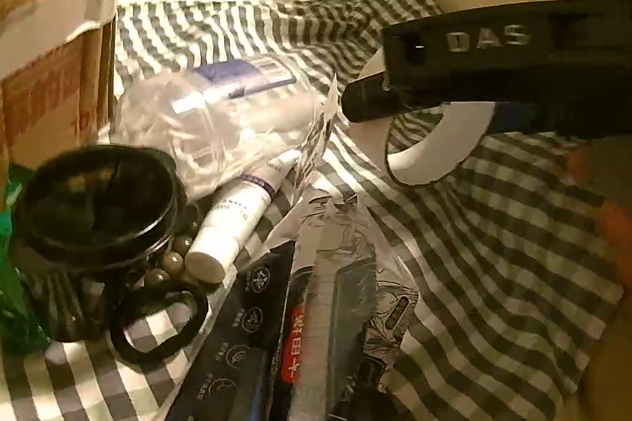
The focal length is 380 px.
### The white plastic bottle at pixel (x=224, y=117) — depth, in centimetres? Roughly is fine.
16 cm, roughly.

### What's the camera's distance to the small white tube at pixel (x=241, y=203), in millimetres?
Around 187 mm.

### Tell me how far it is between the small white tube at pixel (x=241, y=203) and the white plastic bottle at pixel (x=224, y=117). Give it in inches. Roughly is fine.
I get 2 in.

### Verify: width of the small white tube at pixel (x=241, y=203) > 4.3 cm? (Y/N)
N

